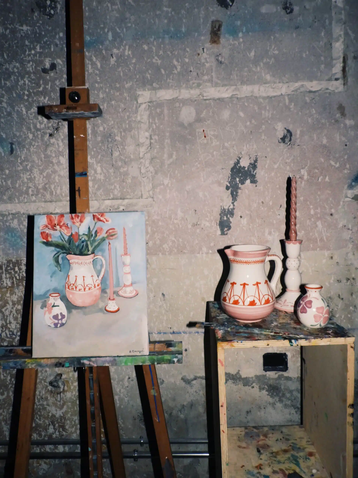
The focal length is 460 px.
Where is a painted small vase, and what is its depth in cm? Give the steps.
Pixel: (313, 307)
Opposite edges: (311, 284), (314, 328)
Size in the image = √((314 − 311)² + (328 − 284)²) = 44 px
Physical size ≈ 14.2 cm
Distance from the camera = focal length × physical size / size in the image = 460 × 14.2 / 44 = 148.5 cm
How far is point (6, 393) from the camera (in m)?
1.84
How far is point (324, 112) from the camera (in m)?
1.71
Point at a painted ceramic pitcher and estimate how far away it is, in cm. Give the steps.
Pixel: (250, 283)
Opposite edges: (246, 321), (254, 244)
Size in the image = √((254 − 246)² + (321 − 244)²) = 77 px
Physical size ≈ 25.6 cm
Distance from the camera = focal length × physical size / size in the image = 460 × 25.6 / 77 = 152.9 cm
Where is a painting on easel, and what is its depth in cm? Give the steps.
Pixel: (89, 285)
Opposite edges: (87, 355), (92, 213)
Size in the image = √((92 − 87)² + (355 − 213)²) = 142 px
Physical size ≈ 46.5 cm
Distance from the camera = focal length × physical size / size in the image = 460 × 46.5 / 142 = 150.6 cm
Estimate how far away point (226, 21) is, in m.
1.69
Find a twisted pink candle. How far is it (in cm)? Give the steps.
Pixel: (293, 210)
Opposite edges: (292, 240), (293, 176)
Size in the image = √((293 − 292)² + (240 − 176)²) = 64 px
Physical size ≈ 22.5 cm
Distance from the camera = focal length × physical size / size in the image = 460 × 22.5 / 64 = 161.7 cm
